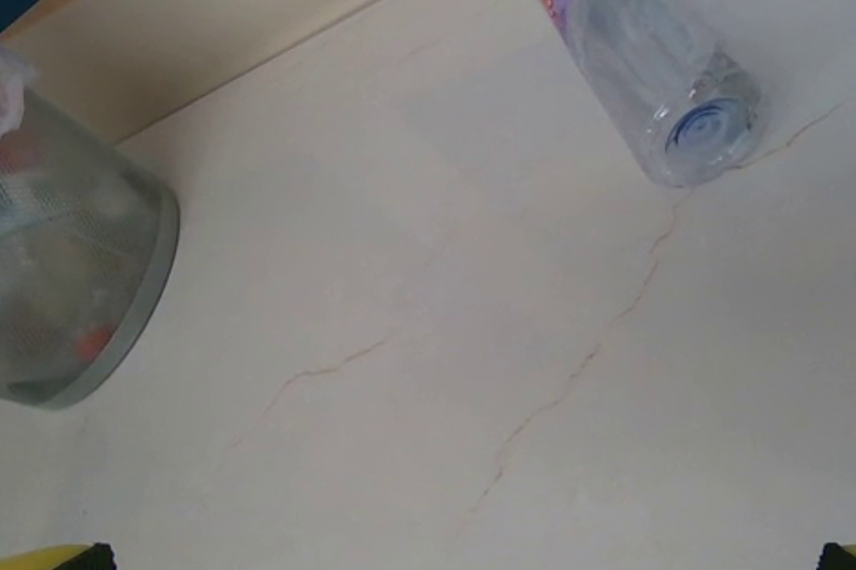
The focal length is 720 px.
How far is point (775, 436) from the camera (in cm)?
24.4
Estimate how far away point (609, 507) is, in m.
0.27
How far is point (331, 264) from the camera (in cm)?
42.6
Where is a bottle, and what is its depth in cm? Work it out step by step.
Pixel: (684, 104)
Endpoints: (583, 73), (689, 6)
Size in pixels = sqrt((689 - 583)^2 + (73 - 6)^2) = 125 px
True size ≈ 4.9 cm
Distance from the camera = focal length * true size / size in pixels = 720 * 4.9 / 125 = 28.2 cm
